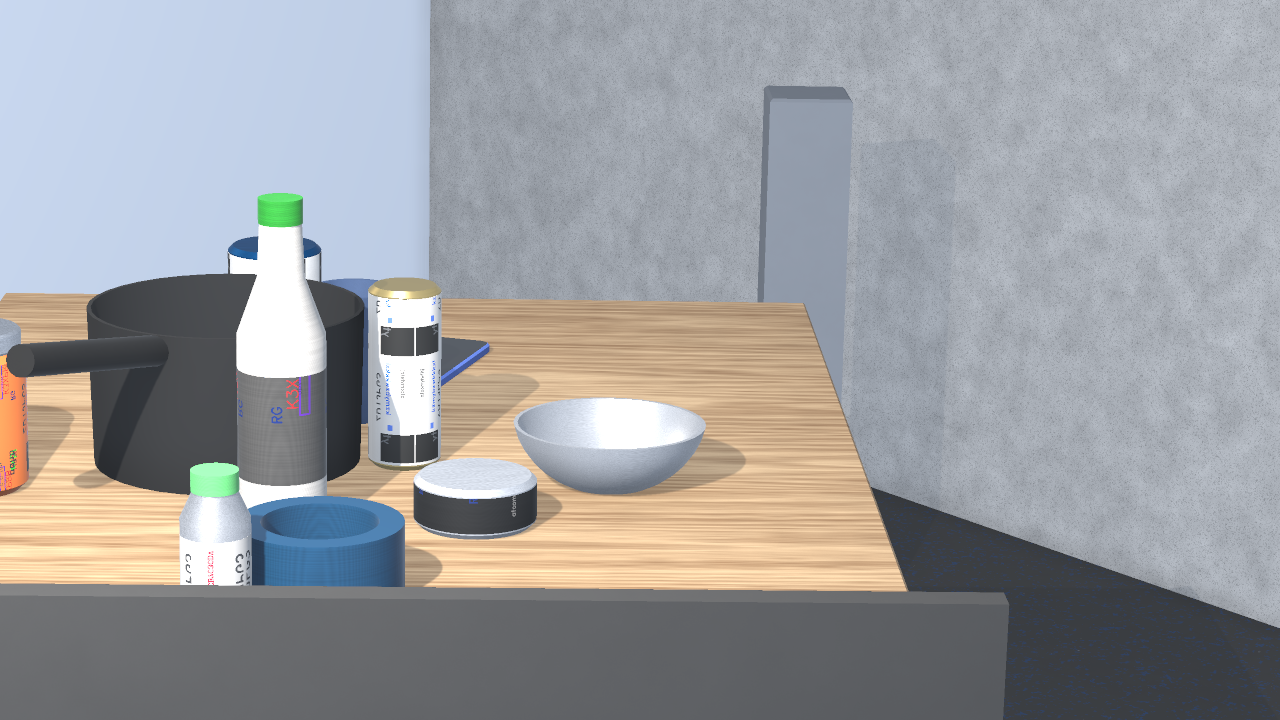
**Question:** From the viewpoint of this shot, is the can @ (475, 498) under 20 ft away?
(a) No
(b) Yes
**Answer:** b

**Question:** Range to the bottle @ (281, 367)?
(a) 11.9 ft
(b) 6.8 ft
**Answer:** b

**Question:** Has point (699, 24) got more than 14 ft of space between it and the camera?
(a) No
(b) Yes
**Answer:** b

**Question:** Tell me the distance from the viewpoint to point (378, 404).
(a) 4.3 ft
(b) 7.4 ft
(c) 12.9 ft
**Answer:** b

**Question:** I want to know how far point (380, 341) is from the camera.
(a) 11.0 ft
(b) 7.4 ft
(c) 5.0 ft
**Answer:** b

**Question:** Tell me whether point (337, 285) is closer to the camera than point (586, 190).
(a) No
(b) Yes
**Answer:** b

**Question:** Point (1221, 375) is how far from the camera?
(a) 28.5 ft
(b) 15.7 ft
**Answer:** b

